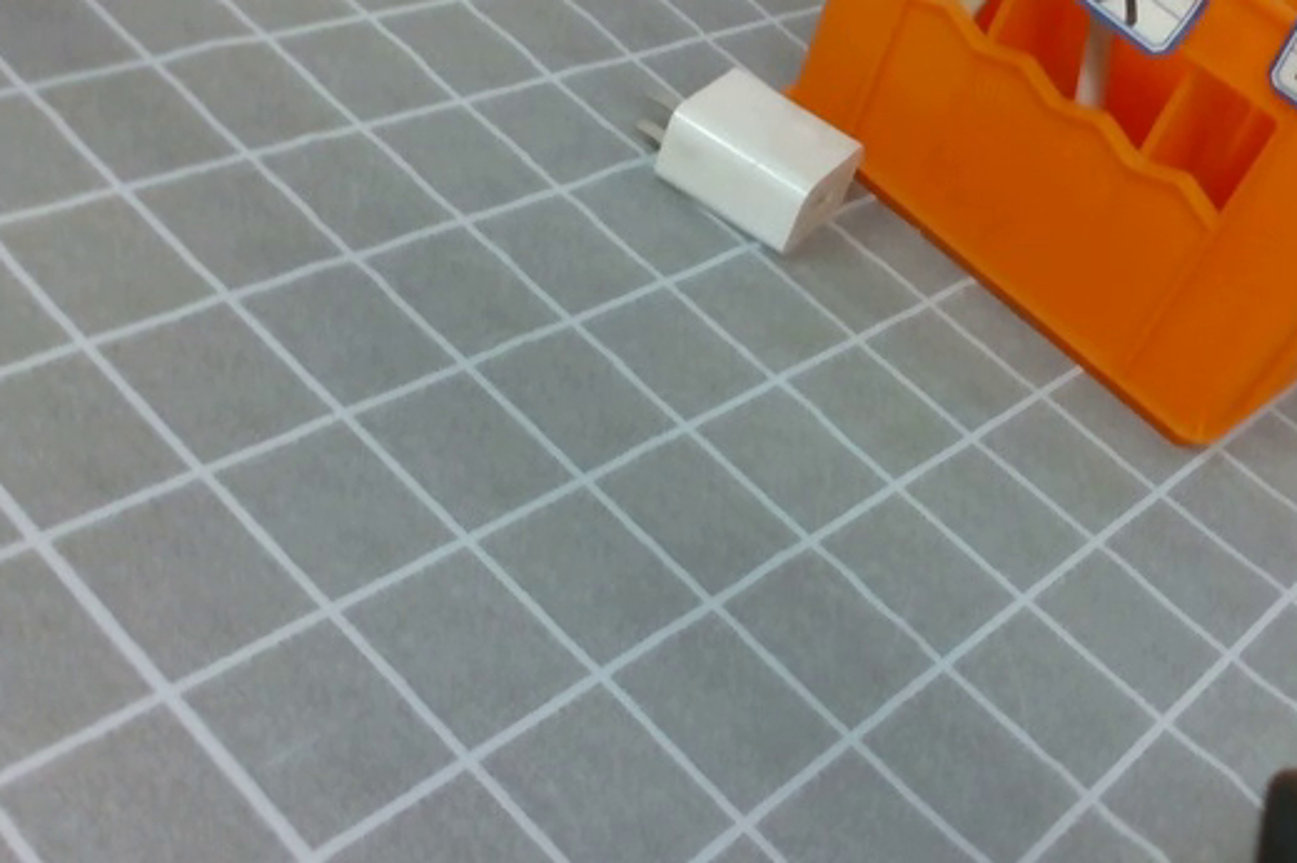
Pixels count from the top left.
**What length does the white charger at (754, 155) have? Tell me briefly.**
Best guess, 62 mm.

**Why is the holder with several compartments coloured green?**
It is orange, not green.

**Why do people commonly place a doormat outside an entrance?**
A doormat allows people to wipe dirt and moisture from their shoes before entering.

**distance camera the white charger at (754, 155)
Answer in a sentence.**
I'd estimate 473 mm.

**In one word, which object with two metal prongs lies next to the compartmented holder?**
Charger

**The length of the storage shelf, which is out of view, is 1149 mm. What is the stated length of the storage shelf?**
1149 mm

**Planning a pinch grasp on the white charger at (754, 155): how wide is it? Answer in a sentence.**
That'd be about 43 mm.

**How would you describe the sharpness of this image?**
The image is slightly soft, with fine details somewhat blurred.

